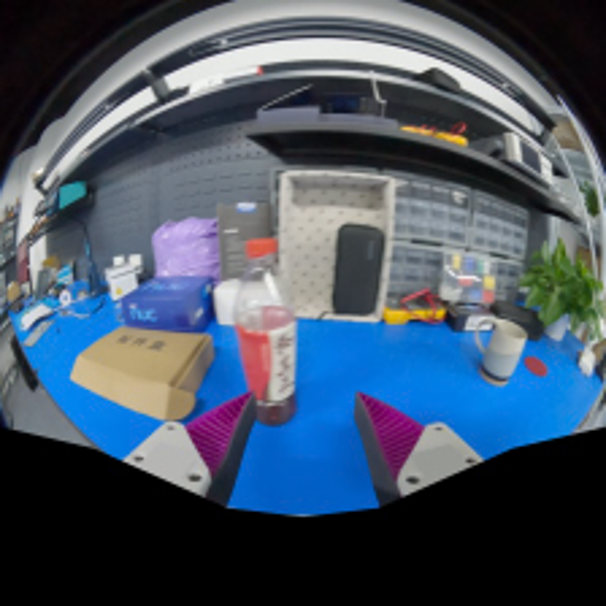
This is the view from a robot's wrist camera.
**Determine whether the purple bag located at <185, 250> or the blue table located at <407, 366> is closer to the camera.**
the blue table

**distance from the cardboard box located at <142, 371> to the purple bag located at <185, 250>? (in millimeters)**
approximately 389 millimetres

**In this image, which is closer: the spot at <369, 255> or the cardboard box located at <142, 371>?**
the cardboard box located at <142, 371>

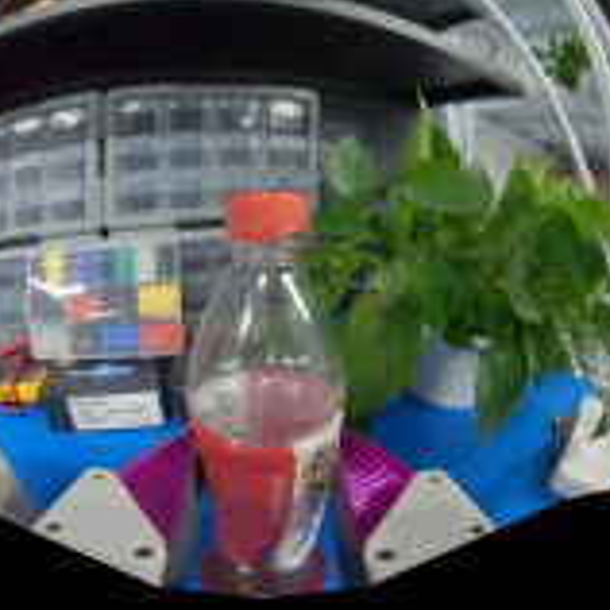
**Determine whether the spot at <434, 198> or the spot at <129, 314> is closer to the camera.**
the spot at <434, 198>

**distance from the spot at <79, 218> to the spot at <322, 94>? (in millimeters)**
approximately 461 millimetres

**In this image, which is closer: the spot at <480, 314> or the spot at <79, 218>?**
the spot at <480, 314>

